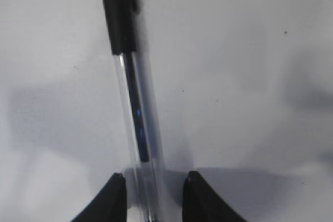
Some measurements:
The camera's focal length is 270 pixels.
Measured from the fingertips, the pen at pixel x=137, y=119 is 1.1 inches away.
